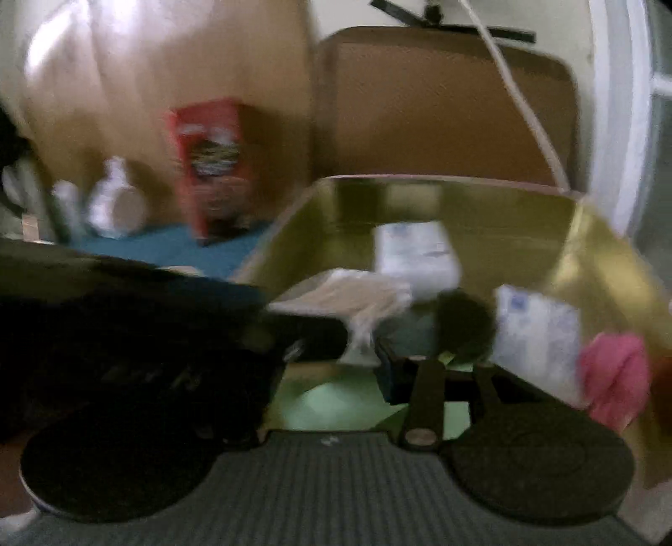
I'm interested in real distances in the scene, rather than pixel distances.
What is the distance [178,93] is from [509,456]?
1.834 feet

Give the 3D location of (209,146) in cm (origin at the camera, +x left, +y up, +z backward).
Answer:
(15.1, 15.8, -34.6)

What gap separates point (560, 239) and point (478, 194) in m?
0.12

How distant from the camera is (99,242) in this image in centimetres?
46.7

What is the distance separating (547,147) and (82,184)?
2.984ft

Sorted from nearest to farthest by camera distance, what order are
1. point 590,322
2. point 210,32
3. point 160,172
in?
point 590,322, point 210,32, point 160,172

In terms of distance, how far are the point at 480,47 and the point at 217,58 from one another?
366 millimetres

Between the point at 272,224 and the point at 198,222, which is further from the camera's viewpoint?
the point at 272,224

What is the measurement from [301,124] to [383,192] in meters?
0.17

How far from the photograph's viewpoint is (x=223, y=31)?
0.33 meters

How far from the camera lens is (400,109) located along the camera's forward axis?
347mm

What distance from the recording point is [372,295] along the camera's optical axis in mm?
165

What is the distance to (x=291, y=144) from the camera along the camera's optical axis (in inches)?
16.80

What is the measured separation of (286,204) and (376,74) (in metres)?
0.24

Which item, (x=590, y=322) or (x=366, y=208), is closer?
(x=590, y=322)

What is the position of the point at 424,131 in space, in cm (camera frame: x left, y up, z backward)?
(-11.9, 17.9, -35.4)

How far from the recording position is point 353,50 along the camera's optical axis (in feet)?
1.05

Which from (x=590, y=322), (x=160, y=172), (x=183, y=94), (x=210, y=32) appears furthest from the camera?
(x=160, y=172)

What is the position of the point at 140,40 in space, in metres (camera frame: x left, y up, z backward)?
(0.324, 0.395, -0.341)

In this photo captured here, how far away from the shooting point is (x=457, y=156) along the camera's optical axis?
35.7cm

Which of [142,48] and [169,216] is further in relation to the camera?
[169,216]

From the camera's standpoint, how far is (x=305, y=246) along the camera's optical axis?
0.29 meters

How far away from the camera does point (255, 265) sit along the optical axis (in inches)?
8.22
